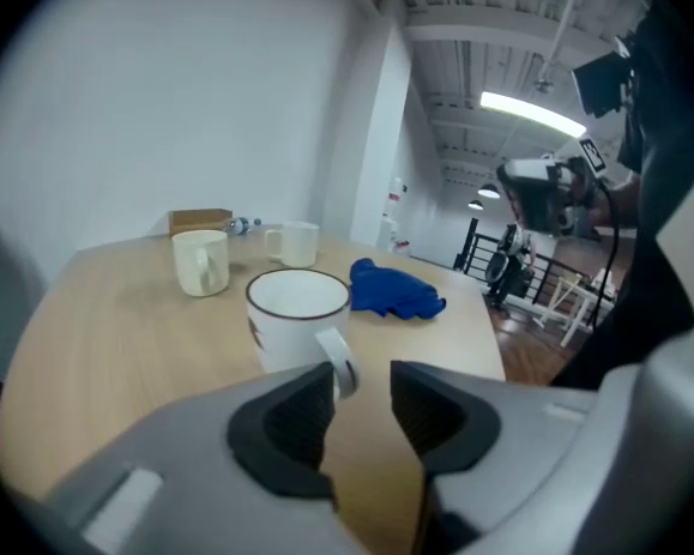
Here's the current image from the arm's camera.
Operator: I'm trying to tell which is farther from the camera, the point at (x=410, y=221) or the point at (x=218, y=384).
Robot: the point at (x=410, y=221)
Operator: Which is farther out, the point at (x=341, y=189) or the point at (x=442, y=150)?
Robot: the point at (x=442, y=150)
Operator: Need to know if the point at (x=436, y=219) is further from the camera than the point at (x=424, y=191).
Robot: yes
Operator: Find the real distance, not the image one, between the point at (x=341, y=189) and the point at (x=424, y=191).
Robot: about 3.02 m
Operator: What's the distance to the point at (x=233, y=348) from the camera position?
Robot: about 0.18 m
